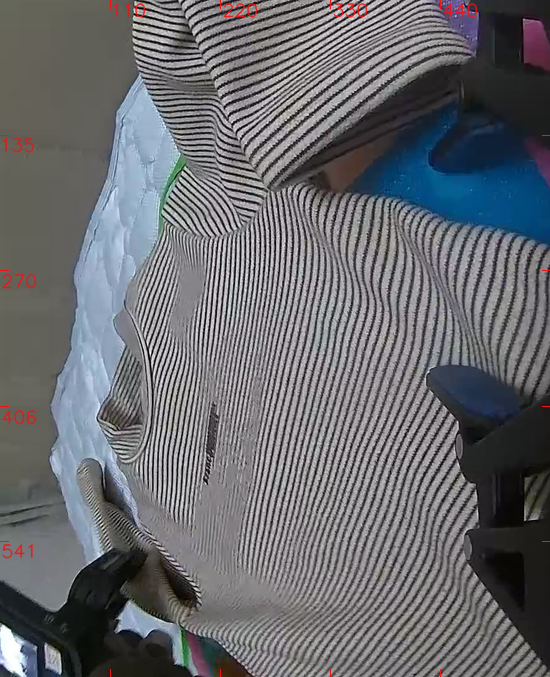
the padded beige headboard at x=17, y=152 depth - 40.3 cm.
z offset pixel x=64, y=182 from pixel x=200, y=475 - 16.7 cm.
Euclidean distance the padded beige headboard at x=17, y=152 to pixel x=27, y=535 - 156.1 cm.
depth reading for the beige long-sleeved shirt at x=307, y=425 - 20.7 cm.
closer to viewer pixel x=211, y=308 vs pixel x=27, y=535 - Pixel x=211, y=308.
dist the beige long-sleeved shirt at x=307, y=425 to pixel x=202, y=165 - 16.0 cm.
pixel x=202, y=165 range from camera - 25.7 cm.
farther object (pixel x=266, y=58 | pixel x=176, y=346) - Pixel x=176, y=346.
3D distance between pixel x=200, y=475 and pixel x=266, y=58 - 24.1 cm.
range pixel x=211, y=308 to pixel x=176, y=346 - 4.7 cm.
